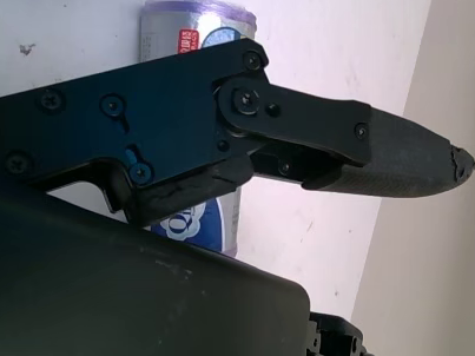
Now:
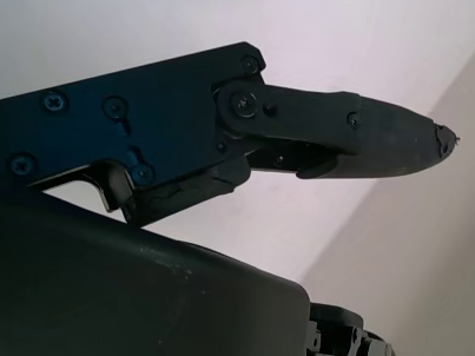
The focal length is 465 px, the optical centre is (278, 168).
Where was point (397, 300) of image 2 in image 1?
[454, 233]
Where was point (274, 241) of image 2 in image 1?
[340, 229]
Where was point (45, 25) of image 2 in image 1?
hidden
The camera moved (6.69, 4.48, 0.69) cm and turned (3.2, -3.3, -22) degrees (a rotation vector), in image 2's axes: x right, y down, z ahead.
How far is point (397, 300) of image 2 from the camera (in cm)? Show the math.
Same point in image 1: (454, 233)
Lens distortion: small
Without the rotation = (454, 233) rotated by (-3.2, 3.3, 22) degrees = (443, 330)
Parallax in x = 443 - 397 = 46 px
Pixels from centre = 443 - 278 = 165 px
Depth = (focal length * move right - pixels from centre * move ahead) / parallax = (465 * 6.69 - 165 * 0.69) / 46 = (3110.85 - 113.85) / 46 = 2997 / 46 = 65.2 cm
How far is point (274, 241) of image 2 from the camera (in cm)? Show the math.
Same point in image 1: (340, 229)
Lens distortion: small
Without the rotation = (340, 229) rotated by (-3.2, 3.3, 22) degrees = (335, 280)
Parallax in x = 335 - 274 = 61 px
Pixels from centre = 335 - 278 = 57 px
Depth = (focal length * move right - pixels from centre * move ahead) / parallax = (465 * 6.69 - 57 * 0.69) / 61 = (3110.85 - 39.33) / 61 = 3071.52 / 61 = 50.4 cm
